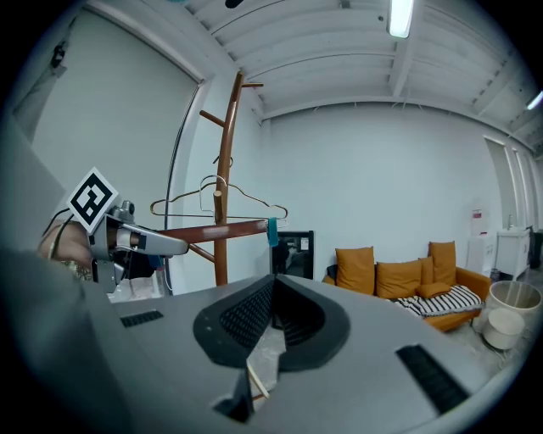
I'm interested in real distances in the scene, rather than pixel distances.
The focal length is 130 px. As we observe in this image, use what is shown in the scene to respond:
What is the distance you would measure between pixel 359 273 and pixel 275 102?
8.230 ft

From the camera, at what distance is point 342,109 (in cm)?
140.2

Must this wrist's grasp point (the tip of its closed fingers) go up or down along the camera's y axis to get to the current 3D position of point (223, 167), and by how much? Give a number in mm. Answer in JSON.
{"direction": "up", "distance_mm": 178}

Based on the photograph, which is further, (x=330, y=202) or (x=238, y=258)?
(x=330, y=202)

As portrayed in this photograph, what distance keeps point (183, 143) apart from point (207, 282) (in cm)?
110.1

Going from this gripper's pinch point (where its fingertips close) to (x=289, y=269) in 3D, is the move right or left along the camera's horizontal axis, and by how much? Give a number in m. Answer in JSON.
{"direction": "right", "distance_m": 0.150}

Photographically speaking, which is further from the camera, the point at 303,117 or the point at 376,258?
the point at 303,117

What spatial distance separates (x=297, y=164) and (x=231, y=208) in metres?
1.016

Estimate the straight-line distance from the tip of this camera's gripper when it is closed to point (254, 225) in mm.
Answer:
151

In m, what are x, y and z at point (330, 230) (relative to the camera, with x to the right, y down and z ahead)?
(0.638, 0.193, 1.377)

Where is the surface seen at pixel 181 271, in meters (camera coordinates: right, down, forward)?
(-0.615, 0.383, 0.699)

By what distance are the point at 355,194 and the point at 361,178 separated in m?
0.208

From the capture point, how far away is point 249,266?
139.9 centimetres

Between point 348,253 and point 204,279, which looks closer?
point 204,279

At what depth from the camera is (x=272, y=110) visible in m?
1.623

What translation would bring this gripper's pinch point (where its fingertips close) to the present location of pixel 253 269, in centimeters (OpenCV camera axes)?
(-24.2, 61.0, 135.0)

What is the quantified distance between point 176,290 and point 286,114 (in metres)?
2.560

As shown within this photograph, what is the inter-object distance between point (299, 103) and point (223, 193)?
195.0 centimetres

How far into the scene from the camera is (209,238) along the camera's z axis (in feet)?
0.648

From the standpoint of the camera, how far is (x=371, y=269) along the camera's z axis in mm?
1016

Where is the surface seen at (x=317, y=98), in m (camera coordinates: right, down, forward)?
(0.601, -1.589, 1.359)

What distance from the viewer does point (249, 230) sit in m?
0.245

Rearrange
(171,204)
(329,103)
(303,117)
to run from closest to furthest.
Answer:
(171,204)
(329,103)
(303,117)

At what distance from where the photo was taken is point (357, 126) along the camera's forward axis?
1313mm

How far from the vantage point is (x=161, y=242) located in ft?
0.449

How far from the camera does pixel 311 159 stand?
60.27 inches

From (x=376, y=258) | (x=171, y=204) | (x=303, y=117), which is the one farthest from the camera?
(x=303, y=117)
